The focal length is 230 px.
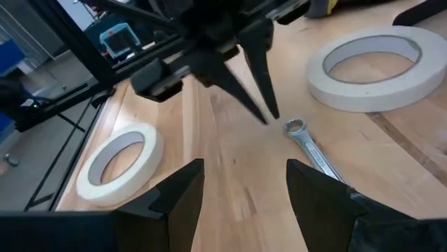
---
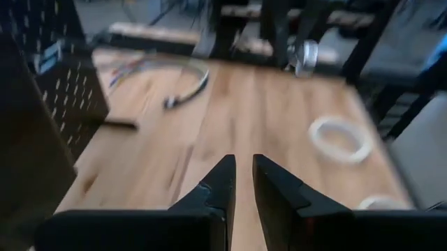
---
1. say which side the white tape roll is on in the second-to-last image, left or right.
left
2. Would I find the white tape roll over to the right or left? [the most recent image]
right
